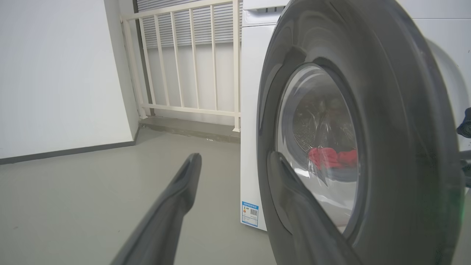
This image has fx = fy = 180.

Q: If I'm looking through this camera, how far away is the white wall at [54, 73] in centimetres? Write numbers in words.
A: One hundred eight centimetres.
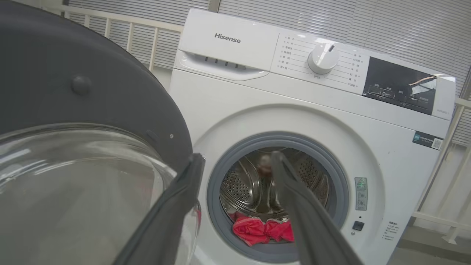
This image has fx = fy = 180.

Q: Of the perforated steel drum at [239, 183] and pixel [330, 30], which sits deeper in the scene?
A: Pixel [330, 30].
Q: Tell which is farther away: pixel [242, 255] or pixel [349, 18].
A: Pixel [349, 18].
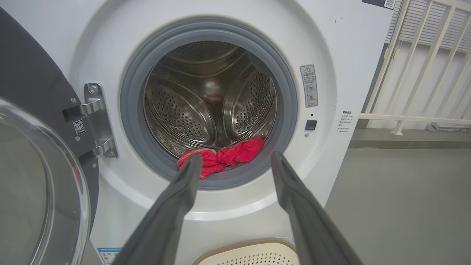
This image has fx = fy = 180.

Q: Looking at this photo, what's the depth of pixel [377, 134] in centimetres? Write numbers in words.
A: One hundred thirty-eight centimetres.
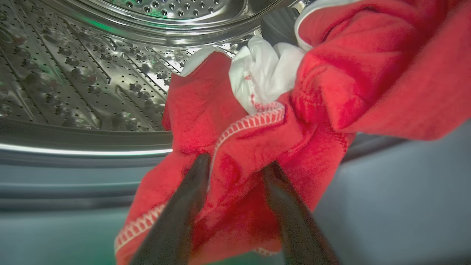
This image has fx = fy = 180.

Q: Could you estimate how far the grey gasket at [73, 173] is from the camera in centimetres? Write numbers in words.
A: Eleven centimetres.
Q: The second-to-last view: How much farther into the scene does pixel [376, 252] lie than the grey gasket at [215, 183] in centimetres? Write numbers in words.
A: Seventeen centimetres.
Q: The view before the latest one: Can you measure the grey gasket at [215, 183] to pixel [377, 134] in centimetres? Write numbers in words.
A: One hundred fifty-one centimetres.
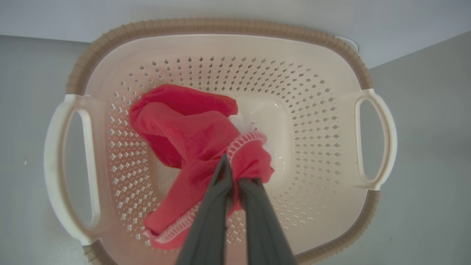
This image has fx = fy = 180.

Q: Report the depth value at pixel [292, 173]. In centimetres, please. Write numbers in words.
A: Twenty-five centimetres.
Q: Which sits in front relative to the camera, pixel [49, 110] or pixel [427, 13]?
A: Pixel [427, 13].
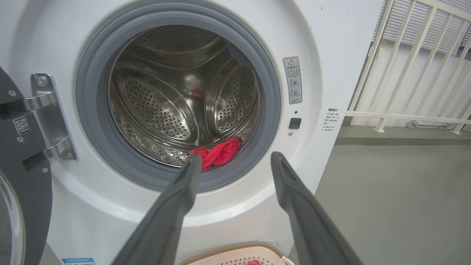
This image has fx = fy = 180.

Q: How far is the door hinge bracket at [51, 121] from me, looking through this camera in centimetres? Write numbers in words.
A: Twenty-five centimetres.
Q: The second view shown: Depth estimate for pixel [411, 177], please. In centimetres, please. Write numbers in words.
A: Thirty-six centimetres.
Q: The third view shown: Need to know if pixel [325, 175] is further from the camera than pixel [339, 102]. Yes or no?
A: Yes.
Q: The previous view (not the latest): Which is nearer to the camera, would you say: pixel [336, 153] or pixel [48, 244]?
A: Pixel [336, 153].
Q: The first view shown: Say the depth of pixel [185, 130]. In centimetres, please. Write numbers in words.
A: One hundred forty-six centimetres.
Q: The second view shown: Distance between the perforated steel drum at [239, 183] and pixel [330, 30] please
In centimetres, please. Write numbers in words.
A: Ninety-five centimetres.
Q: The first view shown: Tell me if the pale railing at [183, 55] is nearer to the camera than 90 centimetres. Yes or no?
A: No.
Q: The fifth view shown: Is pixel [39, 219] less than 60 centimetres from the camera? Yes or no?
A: Yes.
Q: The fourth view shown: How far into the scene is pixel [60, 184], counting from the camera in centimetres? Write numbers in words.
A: Ten centimetres.
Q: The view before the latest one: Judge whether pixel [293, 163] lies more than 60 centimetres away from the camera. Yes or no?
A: No.
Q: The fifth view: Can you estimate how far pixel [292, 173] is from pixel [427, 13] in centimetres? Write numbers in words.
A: Twenty-one centimetres.
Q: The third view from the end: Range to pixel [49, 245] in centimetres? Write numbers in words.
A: Eight centimetres.
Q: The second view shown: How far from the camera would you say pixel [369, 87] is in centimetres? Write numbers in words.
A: Thirty-five centimetres.
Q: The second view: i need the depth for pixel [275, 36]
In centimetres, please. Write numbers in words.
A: Thirty-six centimetres.
